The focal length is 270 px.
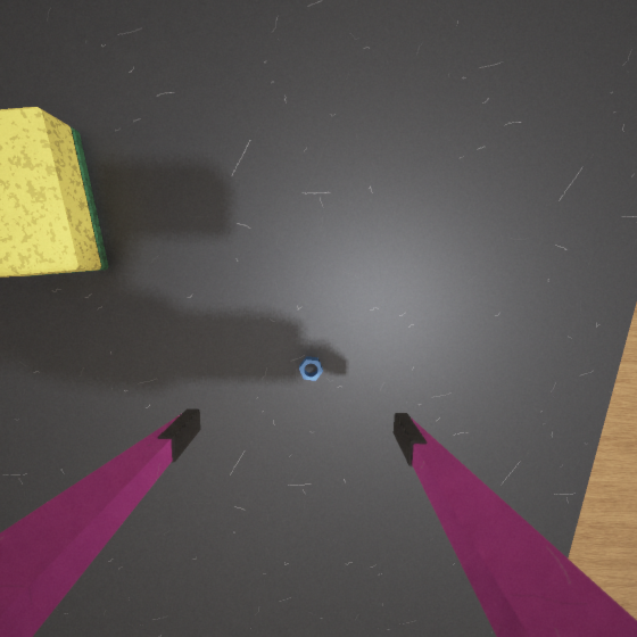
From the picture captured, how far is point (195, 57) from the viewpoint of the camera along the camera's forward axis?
176 millimetres

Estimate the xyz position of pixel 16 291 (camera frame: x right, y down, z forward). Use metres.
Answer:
(-0.224, -0.020, 0.199)

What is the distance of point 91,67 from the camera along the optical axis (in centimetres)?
17.6

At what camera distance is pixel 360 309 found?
208 mm

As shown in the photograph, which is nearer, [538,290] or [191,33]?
[191,33]

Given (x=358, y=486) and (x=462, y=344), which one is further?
(x=358, y=486)

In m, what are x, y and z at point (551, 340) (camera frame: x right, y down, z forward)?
(0.187, 0.018, 0.216)

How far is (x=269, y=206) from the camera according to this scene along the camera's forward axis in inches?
7.61

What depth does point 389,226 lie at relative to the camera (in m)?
0.198

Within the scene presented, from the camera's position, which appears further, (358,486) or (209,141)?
(358,486)

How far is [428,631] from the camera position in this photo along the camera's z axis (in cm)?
26.6

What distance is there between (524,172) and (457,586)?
0.367m

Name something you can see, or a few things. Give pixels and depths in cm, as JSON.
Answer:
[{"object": "nut", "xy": [308, 374], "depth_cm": 21.1}, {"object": "sponge", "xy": [46, 198], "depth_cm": 16.2}]

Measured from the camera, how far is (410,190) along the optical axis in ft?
0.636

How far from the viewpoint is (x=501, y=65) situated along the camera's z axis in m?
0.181

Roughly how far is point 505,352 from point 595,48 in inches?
8.45

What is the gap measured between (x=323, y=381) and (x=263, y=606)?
0.233 metres

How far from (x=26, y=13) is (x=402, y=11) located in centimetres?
23.8
